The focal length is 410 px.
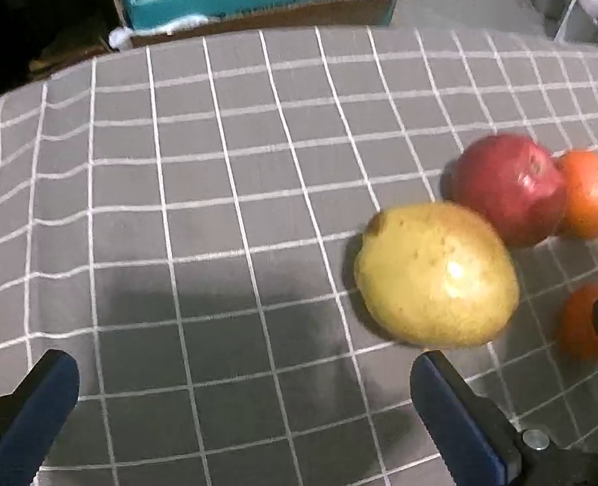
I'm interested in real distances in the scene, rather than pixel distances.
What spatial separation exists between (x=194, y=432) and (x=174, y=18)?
0.39 m

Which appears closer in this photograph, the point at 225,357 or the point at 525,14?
the point at 225,357

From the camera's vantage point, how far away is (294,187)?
0.781 ft

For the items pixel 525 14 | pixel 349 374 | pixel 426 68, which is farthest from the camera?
pixel 525 14

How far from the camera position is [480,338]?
0.542 feet

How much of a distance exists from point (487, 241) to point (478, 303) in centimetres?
2.9

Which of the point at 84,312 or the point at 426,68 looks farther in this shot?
the point at 426,68

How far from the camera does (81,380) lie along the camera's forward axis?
0.16 meters

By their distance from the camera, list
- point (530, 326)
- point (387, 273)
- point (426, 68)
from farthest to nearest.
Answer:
point (426, 68) → point (530, 326) → point (387, 273)

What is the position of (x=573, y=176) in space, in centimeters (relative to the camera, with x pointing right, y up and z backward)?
(18.5, 4.2, -22.1)

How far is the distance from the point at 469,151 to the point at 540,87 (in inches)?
6.44

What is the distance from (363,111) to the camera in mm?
268

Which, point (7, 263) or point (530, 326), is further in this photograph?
point (530, 326)

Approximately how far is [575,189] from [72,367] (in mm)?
282

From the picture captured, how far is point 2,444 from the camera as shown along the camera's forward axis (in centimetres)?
5.6

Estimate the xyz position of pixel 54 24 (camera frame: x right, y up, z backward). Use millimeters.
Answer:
(-407, 381, -527)

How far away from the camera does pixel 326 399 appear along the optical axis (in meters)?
0.19

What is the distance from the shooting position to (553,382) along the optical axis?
0.20 m

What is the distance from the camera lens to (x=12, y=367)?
0.511ft

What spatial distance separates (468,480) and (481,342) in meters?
0.11

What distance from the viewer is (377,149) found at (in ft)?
0.85

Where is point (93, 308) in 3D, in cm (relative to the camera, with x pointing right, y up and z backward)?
(-9.9, -3.3, -17.6)

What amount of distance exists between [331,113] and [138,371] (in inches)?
7.85
